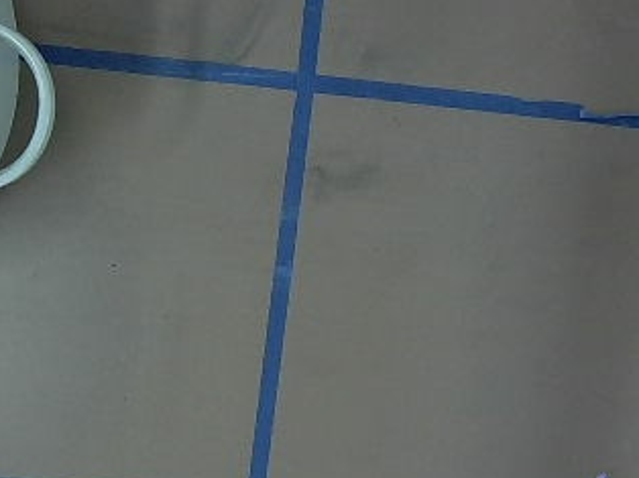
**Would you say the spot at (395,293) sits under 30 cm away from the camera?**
no

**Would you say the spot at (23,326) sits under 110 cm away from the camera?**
yes

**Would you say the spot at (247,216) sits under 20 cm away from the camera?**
no

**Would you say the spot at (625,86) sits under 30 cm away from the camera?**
no

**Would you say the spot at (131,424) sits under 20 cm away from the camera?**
no

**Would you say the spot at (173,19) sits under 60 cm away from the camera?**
yes

